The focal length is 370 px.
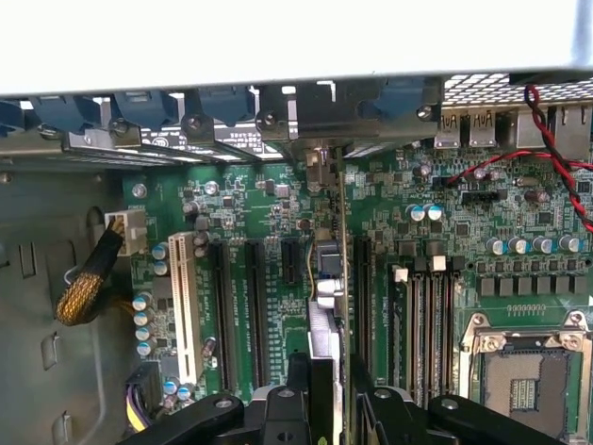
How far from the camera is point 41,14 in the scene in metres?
0.06

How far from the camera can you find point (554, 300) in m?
0.21

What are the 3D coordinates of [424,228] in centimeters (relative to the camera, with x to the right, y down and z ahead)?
(7.3, 0.4, 21.0)

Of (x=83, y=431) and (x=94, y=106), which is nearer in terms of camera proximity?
(x=94, y=106)

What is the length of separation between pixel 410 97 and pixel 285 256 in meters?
0.14

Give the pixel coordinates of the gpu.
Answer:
(324, 320)

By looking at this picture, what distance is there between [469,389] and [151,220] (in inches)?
8.37

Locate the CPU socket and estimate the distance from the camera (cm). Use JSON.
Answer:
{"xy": [524, 382], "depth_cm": 21.6}

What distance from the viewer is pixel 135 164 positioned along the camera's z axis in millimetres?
177

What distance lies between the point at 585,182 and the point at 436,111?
162 millimetres

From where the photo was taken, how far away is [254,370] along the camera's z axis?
22.2cm

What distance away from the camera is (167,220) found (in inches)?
8.42

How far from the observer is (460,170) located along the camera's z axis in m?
0.21

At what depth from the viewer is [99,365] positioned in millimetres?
196

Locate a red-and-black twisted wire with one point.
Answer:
(562,174)

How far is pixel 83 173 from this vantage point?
187 mm

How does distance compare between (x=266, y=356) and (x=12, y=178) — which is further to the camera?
(x=266, y=356)

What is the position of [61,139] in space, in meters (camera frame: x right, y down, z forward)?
(-0.065, -0.023, 0.102)

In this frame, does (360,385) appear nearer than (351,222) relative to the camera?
Yes

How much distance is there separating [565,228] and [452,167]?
7.4cm
